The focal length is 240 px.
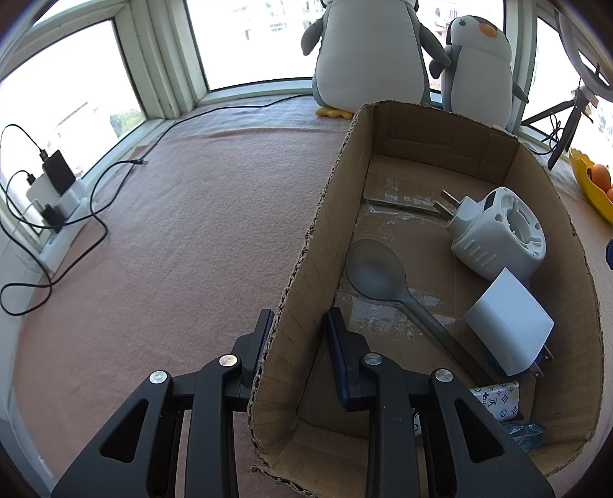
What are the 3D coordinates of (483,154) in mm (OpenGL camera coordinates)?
(183, 101, -169)

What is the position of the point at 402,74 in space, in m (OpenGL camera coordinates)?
(0.136, 0.244, -0.226)

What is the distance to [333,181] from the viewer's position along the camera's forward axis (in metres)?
0.112

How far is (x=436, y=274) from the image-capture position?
0.449ft

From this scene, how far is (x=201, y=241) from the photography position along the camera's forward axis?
18.0cm

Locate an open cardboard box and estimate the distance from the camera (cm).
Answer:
[333,183], 11.3 cm

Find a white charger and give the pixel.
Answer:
(509, 333)

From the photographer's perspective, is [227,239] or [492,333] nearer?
[492,333]

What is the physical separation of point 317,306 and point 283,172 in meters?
0.157

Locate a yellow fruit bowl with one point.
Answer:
(589, 186)

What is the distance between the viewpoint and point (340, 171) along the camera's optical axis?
12.2 centimetres

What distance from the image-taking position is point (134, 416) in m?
0.046

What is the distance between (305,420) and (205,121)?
0.461 metres

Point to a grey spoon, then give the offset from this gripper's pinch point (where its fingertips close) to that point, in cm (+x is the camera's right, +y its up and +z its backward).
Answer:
(375, 268), offset (4.6, 2.6, -1.2)

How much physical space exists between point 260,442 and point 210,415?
0.058 ft

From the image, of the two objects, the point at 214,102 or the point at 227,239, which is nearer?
the point at 227,239

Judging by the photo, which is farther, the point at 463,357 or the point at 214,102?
the point at 214,102

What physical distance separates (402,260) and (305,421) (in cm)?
11.4

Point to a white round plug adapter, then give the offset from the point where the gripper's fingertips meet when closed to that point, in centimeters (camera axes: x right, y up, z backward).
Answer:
(498, 236), offset (10.8, 4.5, 3.5)

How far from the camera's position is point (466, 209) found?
0.122m

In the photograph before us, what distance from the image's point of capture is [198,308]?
14.6 centimetres

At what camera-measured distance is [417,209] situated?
16.9 cm
